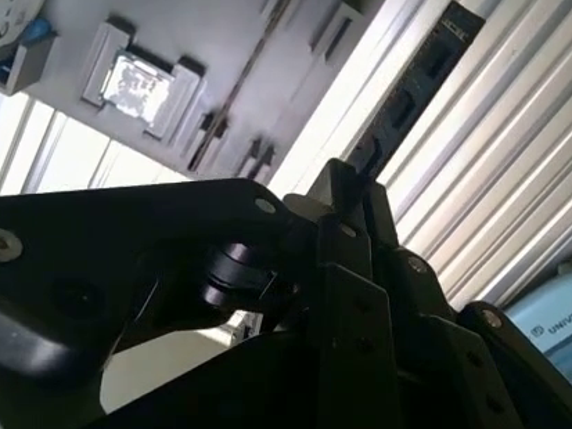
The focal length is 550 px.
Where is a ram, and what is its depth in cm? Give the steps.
Position in the image: (421, 78)
Edge pixels: (360, 168), (468, 11)
Span in the image = sqrt((468 - 360)^2 + (168 - 11)^2) = 191 px
Actual span: about 4.8 cm
Distance = focal length * actual span / span in the image = 550 * 4.8 / 191 = 13.8 cm
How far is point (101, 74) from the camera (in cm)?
33.4
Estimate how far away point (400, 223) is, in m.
0.405
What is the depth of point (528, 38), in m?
0.341
